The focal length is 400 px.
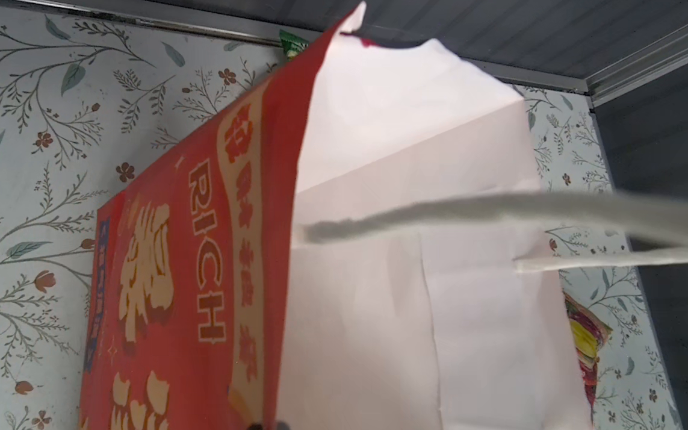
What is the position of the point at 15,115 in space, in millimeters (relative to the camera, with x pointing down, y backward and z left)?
(-79, -294, 276)

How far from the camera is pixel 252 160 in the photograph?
0.331 feet

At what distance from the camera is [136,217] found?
0.167 metres

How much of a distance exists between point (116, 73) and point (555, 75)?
2.171 feet

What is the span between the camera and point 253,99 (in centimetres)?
11.0

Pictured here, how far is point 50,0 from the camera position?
0.329m

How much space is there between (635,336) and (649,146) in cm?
29.2

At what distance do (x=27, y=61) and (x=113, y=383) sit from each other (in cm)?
30.0

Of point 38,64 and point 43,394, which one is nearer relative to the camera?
point 43,394

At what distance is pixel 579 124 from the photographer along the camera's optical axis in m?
0.711

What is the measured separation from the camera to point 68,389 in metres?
0.276

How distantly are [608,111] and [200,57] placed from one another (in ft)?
2.342

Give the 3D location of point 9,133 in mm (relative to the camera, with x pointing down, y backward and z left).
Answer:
(-63, -289, 277)

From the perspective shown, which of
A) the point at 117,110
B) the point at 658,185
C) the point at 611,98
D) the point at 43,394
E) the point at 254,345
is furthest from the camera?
the point at 611,98

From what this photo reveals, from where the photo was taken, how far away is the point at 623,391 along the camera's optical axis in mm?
606

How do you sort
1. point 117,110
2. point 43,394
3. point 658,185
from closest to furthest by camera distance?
point 43,394 → point 117,110 → point 658,185

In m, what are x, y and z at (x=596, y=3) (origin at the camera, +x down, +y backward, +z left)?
(-0.250, -0.584, -0.308)

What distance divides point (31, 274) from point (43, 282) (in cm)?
1.1

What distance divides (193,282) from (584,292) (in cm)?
61.9

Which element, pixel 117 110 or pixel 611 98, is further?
pixel 611 98

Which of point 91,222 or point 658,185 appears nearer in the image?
point 91,222

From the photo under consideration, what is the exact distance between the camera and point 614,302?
25.30 inches

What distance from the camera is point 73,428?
0.894 feet
